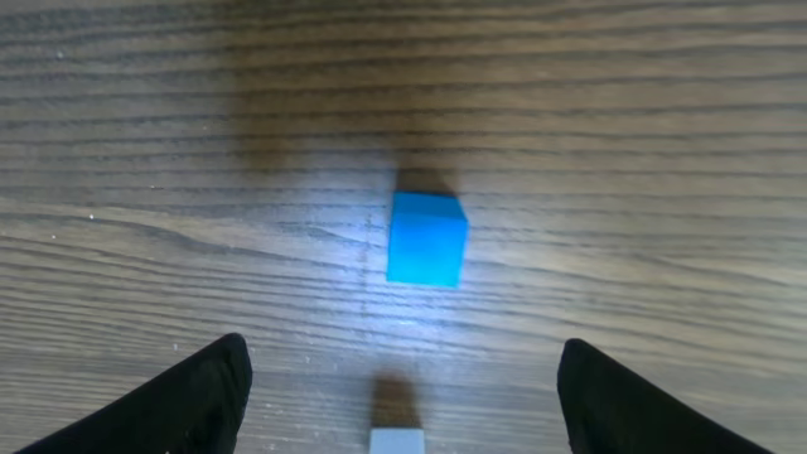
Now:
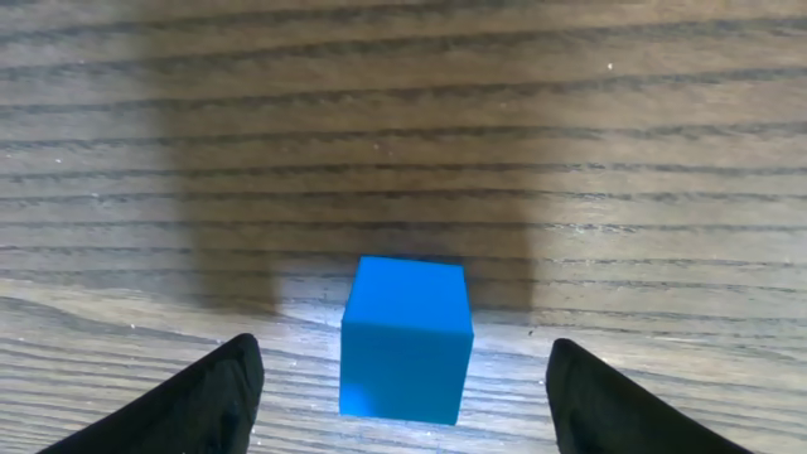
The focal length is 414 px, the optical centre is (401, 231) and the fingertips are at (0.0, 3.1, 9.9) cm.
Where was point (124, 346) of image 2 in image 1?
[222, 263]
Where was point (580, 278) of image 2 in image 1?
[534, 206]
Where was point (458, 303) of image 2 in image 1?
[458, 211]
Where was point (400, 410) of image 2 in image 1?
[426, 274]
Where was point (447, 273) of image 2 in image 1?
[448, 202]
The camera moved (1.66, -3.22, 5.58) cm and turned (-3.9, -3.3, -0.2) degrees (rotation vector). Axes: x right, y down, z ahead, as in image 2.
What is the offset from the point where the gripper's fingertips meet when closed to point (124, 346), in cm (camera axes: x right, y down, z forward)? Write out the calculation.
Match in image 1: (222, 263)
Lens distortion: small
Without the rotation = (222, 263) rotated by (3.9, 3.3, 0.2) degrees = (250, 234)
Shift in x = 250 - 124 = 126 px
Pixels from centre = 250 - 401 = -151 px
Depth = (focal length * move right - pixels from centre * move ahead) / shift = (414 * 1.66 - (-151) * 5.58) / 126 = (687.24 - (-842.58)) / 126 = 1529.82 / 126 = 12.1 cm
Right of the camera = (x - centre x) * depth / focal length = (124 - 401) * 12.1 / 414 = -8.1 cm
Down from the camera = (y - centre y) * depth / focal length = (346 - 231) * 12.1 / 414 = 3.4 cm
Offset = (right, down, depth) - fingertips = (-8.1, 3.4, 12.1) - (0.0, 3.1, 9.9) = (-8.1, 0.3, 2.2) cm
Between the fingers? no
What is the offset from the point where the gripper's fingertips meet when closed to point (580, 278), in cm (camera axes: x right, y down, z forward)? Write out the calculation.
Match in image 1: (534, 206)
Lens distortion: small
Without the rotation = (534, 206) rotated by (3.9, 3.3, 0.2) degrees = (562, 177)
Shift in y = 177 - 278 = -101 px
Pixels from centre = 177 - 231 = -54 px
Depth = (focal length * move down - pixels from centre * move ahead) / shift = (414 * (-3.22) - (-54) * 5.58) / (-101) = (-1333.08 - (-301.32)) / (-101) = -1031.76 / (-101) = 10.2 cm
Right of the camera = (x - centre x) * depth / focal length = (580 - 401) * 10.2 / 414 = 4.4 cm
Down from the camera = (y - centre y) * depth / focal length = (278 - 231) * 10.2 / 414 = 1.2 cm
Offset = (right, down, depth) - fingertips = (4.4, 1.2, 10.2) - (0.0, 3.1, 9.9) = (4.4, -1.9, 0.3) cm
Between the fingers? maybe
